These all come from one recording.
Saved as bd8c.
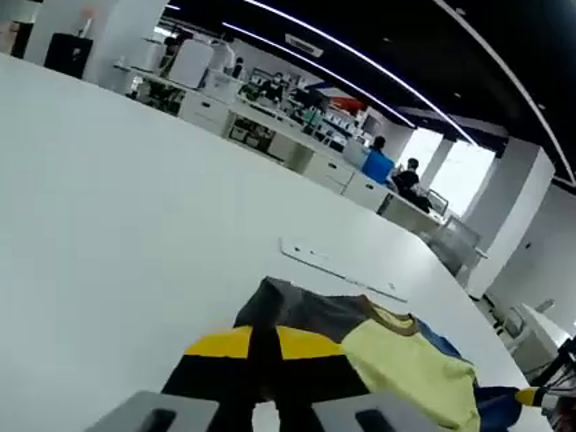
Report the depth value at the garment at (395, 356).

Approximately 0.33 m.

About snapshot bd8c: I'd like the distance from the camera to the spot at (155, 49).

Approximately 1.87 m.

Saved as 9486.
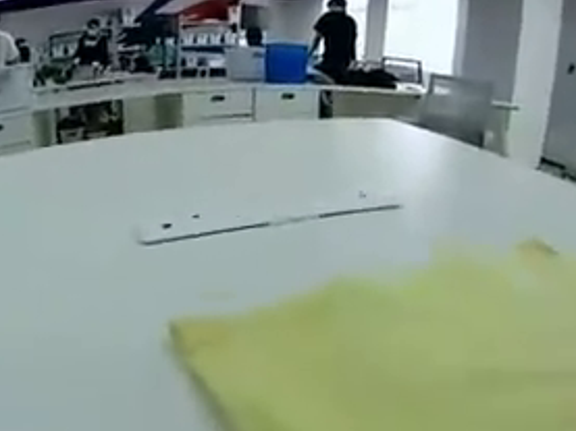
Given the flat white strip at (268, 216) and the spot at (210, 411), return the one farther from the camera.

The flat white strip at (268, 216).

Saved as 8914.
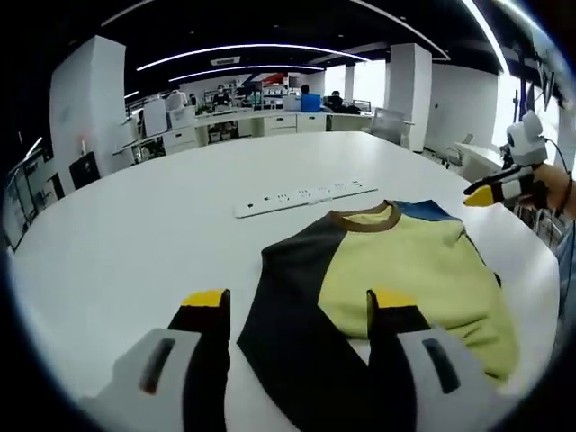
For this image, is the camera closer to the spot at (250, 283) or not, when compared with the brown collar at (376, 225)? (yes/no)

Yes.

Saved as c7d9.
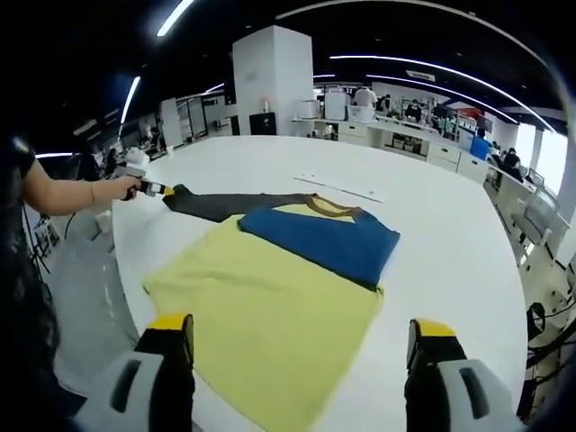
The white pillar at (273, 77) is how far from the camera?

Approximately 2.31 m.

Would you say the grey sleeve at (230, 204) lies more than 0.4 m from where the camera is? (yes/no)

Yes.

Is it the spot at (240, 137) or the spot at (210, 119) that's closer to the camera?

The spot at (240, 137).

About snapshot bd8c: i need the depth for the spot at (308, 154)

Approximately 2.47 m.

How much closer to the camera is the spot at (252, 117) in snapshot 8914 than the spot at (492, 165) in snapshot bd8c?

2.57 m.

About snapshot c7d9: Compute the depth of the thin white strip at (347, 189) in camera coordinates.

Approximately 0.51 m.

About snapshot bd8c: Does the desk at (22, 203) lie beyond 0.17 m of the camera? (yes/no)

Yes.

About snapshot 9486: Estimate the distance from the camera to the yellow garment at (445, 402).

Approximately 0.20 m.

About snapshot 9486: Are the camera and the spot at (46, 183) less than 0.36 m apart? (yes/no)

No.

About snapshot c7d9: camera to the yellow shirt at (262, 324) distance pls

Approximately 0.22 m.

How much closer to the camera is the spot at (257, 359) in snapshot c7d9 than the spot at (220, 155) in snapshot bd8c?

0.58 m.

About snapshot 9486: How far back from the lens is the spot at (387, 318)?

Approximately 0.27 m.

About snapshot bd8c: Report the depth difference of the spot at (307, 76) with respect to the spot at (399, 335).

Approximately 5.81 m.

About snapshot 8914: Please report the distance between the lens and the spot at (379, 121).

Approximately 2.38 m.

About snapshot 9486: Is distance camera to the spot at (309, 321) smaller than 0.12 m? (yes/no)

No.

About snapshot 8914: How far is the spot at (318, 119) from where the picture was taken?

Approximately 2.17 m.

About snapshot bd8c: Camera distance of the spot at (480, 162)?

Approximately 4.89 m.

